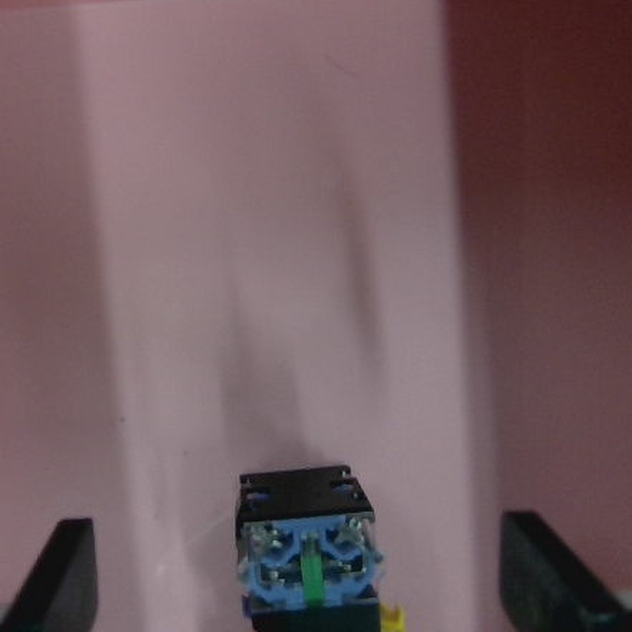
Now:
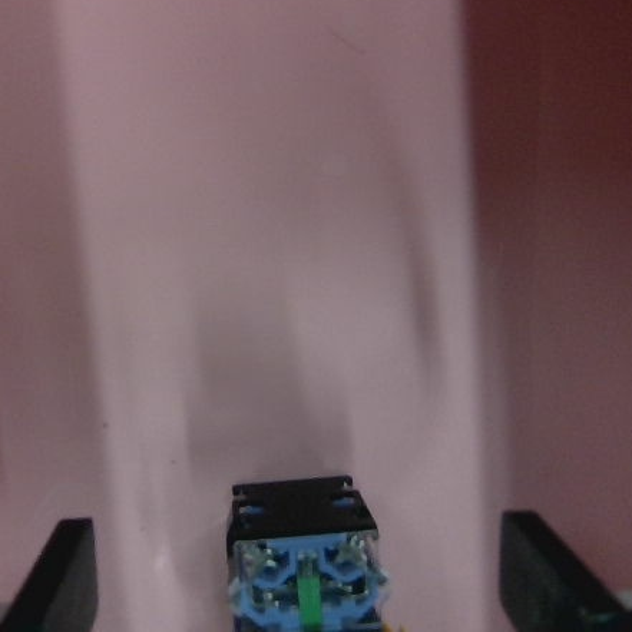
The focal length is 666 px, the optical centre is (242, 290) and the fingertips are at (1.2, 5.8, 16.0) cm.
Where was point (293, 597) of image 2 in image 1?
[297, 575]
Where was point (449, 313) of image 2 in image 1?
[439, 315]
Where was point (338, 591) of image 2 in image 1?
[339, 569]
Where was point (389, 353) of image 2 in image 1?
[383, 353]
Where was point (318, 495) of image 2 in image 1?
[319, 482]
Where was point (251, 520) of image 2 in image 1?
[258, 505]
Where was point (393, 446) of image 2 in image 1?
[388, 438]
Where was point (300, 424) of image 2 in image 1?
[302, 419]
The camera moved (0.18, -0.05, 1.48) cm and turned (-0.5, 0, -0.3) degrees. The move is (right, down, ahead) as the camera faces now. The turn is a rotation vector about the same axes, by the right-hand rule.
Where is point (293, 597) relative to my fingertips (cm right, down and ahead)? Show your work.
Match in image 1: (297, 575)
Lens distortion: small
Without the rotation = (297, 575) rotated by (0.5, 0, 0.3) degrees = (295, 568)
Shift in y = 568 − 597 = -29 px
Pixels from centre = 568 − 290 = 278 px
Depth = (focal length × move down − pixels from centre × move ahead) ÷ shift = (666 × (-0.05) − 278 × 1.48) ÷ (-29) = (-33.3 − 411.44) ÷ (-29) = -444.74 ÷ (-29) = 15.3 cm
Right of the camera = (x − centre x) × depth ÷ focal length = (293 − 242) × 15.3 ÷ 666 = 1.2 cm
Down from the camera = (y − centre y) × depth ÷ focal length = (597 − 290) × 15.3 ÷ 666 = 7.1 cm
From the fingertips = (right, down, depth) − fingertips = (1.2, 7.1, 15.3) − (1.2, 5.8, 16.0) = (0.0, 1.3, -0.7) cm
Between the fingers? maybe
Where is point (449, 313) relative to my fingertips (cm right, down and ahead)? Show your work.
Match in image 1: (439, 315)
Lens distortion: small, but the point shifts too little to triangulate reliably
Depth ≈ 17.1 cm
Right of the camera = (x − centre x) × depth ÷ focal length = (449 − 242) × 17.1 ÷ 666 = 5.3 cm
Down from the camera = (y − centre y) × depth ÷ focal length = (313 − 290) × 17.1 ÷ 666 = 0.6 cm
From the fingertips = (right, down, depth) − fingertips = (5.3, 0.6, 17.1) − (1.2, 5.8, 16.0) = (4.1, -5.2, 1.1) cm
Between the fingers? no
